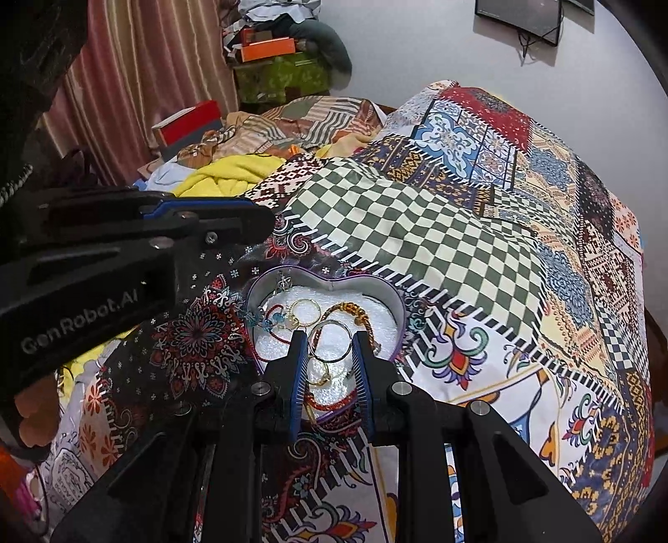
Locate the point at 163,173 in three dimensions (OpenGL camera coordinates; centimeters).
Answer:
(-45.8, 28.9, -58.1)

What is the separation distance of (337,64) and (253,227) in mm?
1622

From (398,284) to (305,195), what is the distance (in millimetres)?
115

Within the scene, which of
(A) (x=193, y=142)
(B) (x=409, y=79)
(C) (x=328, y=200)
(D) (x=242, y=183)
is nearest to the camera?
(C) (x=328, y=200)

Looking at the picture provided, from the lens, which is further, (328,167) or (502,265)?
(328,167)

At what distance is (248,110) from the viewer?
1375 mm

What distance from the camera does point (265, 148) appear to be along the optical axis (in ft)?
2.082

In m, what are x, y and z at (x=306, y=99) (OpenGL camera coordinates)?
(-0.078, 0.723, -0.878)

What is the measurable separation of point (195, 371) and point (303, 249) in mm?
127

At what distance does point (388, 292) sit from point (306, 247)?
84 millimetres

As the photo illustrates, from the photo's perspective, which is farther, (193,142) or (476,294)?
(193,142)

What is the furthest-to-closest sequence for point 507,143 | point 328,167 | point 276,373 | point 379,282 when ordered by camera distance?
point 507,143 → point 328,167 → point 379,282 → point 276,373

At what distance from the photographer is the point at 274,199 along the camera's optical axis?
0.258m

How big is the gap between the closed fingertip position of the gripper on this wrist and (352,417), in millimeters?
56

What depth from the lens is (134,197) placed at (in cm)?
8.6

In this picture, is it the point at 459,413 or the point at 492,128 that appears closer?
the point at 459,413

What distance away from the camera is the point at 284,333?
0.156 m

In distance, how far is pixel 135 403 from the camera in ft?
0.488

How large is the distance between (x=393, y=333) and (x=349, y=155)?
39.0cm

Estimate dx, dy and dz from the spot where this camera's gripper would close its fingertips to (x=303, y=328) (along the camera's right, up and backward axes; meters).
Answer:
(-0.015, 0.004, -0.028)

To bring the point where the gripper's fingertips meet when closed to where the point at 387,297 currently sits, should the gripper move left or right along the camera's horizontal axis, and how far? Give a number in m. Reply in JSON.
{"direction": "right", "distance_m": 0.038}

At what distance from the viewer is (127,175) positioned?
3.607 ft

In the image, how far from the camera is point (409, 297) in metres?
0.183

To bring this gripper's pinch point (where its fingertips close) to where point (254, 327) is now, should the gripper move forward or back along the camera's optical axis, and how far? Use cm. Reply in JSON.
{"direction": "forward", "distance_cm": 2.5}

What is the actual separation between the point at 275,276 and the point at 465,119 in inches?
20.35

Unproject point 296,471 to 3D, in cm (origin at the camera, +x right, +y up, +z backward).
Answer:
(-1.8, -11.8, -12.3)

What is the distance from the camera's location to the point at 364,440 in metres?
0.134
